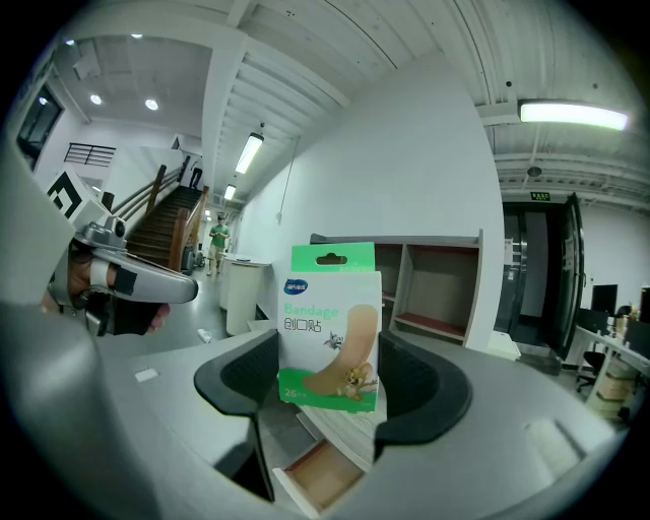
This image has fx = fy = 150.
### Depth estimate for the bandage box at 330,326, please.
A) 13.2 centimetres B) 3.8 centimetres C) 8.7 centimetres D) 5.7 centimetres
C

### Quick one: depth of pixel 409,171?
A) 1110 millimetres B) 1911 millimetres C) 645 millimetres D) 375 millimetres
C

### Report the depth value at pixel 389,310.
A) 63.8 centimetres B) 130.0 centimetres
A

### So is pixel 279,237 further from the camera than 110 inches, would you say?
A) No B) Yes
A

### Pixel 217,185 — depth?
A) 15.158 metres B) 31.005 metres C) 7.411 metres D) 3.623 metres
D

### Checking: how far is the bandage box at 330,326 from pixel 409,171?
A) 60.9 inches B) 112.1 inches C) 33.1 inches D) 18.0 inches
C

